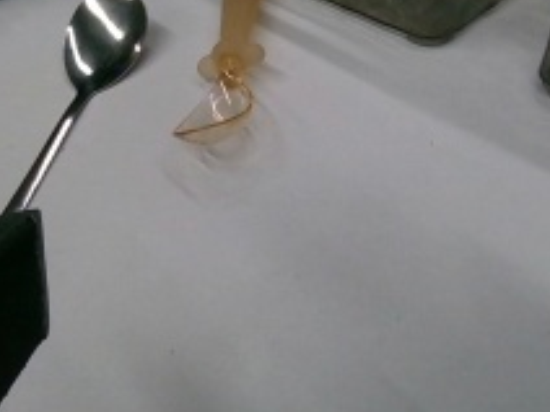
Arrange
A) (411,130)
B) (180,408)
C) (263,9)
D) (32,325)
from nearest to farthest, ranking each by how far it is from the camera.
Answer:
(32,325) → (180,408) → (411,130) → (263,9)

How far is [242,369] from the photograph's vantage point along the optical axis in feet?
0.464

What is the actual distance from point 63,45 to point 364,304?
0.186 meters

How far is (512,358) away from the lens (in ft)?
0.447

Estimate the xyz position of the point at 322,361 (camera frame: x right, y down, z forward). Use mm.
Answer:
(12, 38, 141)

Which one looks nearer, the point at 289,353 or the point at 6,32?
the point at 289,353

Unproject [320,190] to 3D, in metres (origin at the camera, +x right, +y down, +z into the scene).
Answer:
(0.014, -0.005, 0.177)

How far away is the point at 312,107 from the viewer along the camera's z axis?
0.204m

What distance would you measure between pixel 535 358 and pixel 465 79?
10.7 centimetres

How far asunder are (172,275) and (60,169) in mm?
66

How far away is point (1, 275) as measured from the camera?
0.074 metres

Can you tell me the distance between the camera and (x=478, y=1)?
22.1 cm

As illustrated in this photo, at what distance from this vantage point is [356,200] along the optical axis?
0.568 feet

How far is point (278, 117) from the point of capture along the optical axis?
0.663 ft

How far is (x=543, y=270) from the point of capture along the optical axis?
151 mm

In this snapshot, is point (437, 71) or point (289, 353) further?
point (437, 71)

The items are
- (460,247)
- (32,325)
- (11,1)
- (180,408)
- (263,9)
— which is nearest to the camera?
(32,325)

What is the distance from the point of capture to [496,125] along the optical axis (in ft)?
0.616

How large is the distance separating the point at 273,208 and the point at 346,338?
0.158 feet

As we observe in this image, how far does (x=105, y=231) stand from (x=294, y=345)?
0.071 meters

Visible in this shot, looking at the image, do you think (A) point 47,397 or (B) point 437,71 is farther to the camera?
(B) point 437,71

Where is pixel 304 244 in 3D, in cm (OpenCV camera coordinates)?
(0.8, 1.1, 16.4)

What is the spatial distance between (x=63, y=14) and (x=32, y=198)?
0.126m
